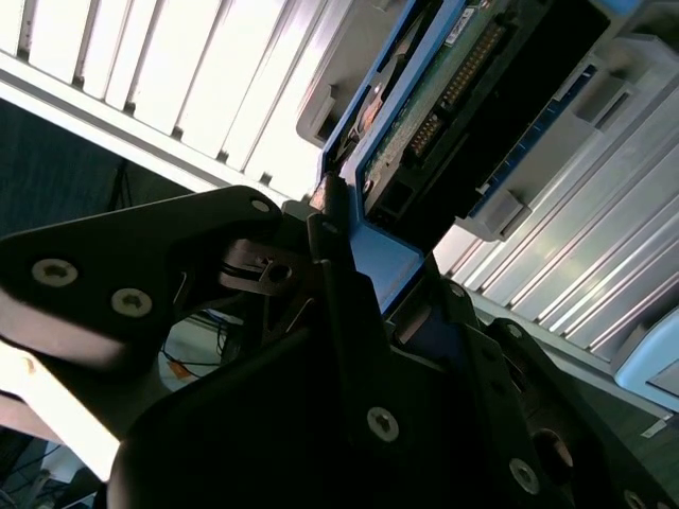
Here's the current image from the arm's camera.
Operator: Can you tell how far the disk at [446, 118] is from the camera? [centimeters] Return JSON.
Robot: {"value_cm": 11.9}
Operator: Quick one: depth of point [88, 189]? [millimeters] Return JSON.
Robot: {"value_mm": 1210}
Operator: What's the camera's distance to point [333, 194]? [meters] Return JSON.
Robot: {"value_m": 0.148}
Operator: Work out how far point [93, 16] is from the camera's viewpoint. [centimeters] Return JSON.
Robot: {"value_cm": 29.7}
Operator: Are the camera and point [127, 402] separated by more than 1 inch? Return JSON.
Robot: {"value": true}
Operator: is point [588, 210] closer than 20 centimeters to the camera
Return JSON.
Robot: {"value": false}
